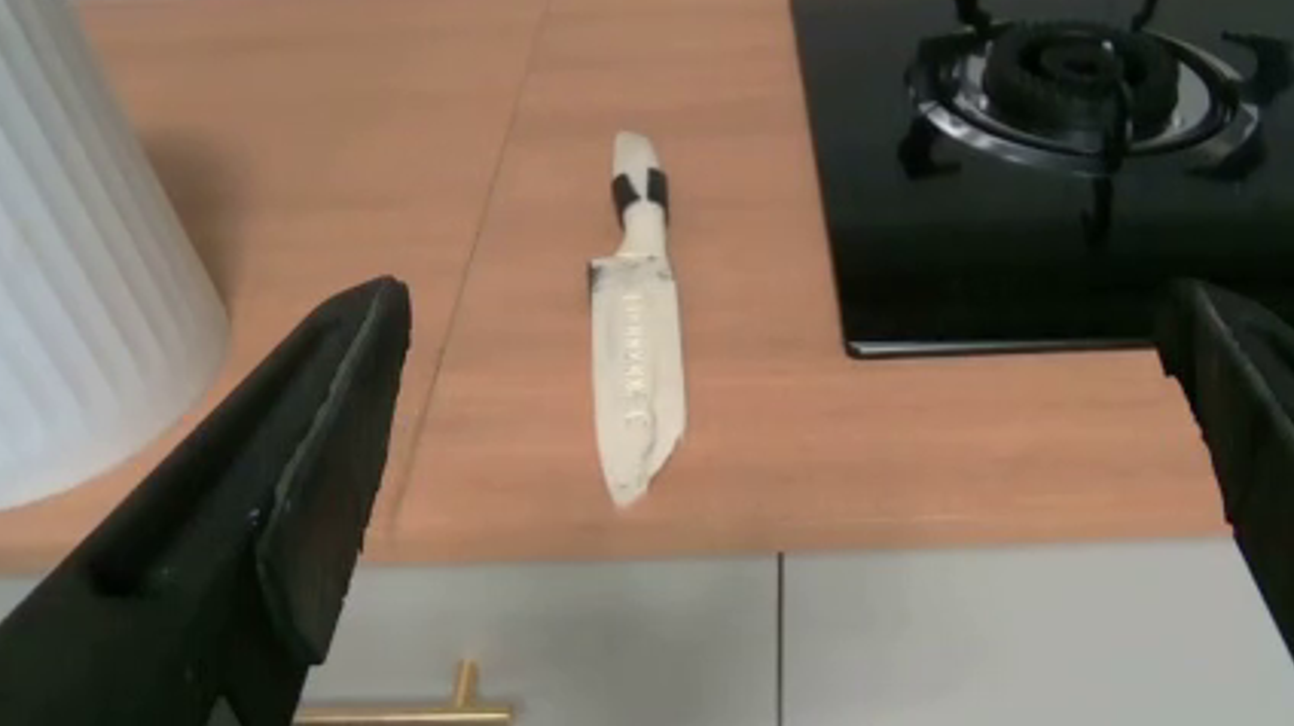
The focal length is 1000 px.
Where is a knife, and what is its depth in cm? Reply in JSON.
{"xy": [636, 294], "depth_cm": 49.3}
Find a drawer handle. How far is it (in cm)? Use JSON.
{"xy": [465, 712], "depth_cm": 51.0}
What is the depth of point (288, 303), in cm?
51.5
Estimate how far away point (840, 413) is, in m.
0.450
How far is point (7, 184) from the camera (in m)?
0.365
